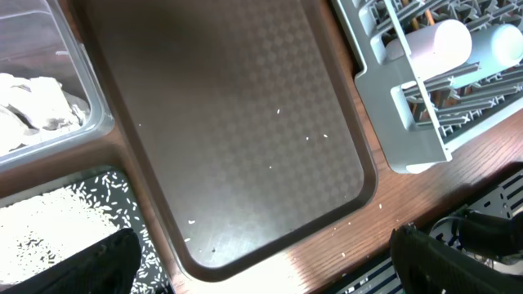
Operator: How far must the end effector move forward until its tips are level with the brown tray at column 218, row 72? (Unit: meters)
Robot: approximately 0.284 m
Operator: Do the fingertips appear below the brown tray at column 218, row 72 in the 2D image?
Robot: yes
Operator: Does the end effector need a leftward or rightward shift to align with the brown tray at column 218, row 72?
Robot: left
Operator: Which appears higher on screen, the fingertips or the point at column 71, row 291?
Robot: the fingertips
